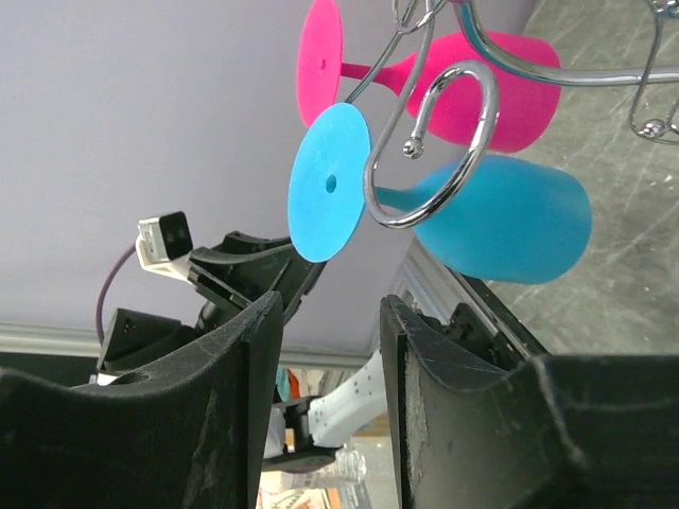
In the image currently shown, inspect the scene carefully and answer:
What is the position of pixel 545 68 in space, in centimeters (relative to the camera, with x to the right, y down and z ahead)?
(10.9, -10.1, 22.8)

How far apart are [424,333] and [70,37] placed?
1.974ft

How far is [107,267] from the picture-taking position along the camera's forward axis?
2.152ft

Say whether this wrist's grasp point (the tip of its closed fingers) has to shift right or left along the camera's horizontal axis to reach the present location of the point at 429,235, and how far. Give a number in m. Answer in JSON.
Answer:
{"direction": "right", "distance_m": 0.051}

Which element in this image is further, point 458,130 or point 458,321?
point 458,321

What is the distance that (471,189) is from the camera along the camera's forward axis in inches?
8.81

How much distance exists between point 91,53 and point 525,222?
1.819 ft

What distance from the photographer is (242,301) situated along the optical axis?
13.86 inches

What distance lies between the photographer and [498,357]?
50.8 centimetres

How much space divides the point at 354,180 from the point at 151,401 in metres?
0.135

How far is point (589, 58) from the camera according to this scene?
477 mm

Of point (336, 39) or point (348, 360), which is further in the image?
point (348, 360)

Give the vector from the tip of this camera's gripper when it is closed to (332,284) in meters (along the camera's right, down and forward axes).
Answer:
(-0.025, 0.045, 0.627)

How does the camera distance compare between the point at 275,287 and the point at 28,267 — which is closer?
the point at 275,287

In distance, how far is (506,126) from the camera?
0.957 ft

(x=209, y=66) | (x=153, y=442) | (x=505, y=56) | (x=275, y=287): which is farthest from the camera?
(x=209, y=66)

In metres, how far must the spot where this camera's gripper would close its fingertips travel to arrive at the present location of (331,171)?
0.075

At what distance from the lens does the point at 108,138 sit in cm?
56.4

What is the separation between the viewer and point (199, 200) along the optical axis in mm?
639

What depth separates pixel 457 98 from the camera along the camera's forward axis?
27.6 cm

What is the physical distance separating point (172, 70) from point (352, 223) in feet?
1.608

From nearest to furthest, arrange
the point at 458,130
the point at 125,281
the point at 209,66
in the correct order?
the point at 458,130, the point at 209,66, the point at 125,281

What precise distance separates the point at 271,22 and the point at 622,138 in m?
0.441

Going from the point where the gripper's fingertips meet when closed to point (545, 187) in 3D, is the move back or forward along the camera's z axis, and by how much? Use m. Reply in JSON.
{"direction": "forward", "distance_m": 0.083}

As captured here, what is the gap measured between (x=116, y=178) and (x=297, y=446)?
477mm

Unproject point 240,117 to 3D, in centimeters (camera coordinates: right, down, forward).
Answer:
(-15.3, -19.2, 59.3)

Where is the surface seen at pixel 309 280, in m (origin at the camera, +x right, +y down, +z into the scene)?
(-0.032, 0.024, 0.347)
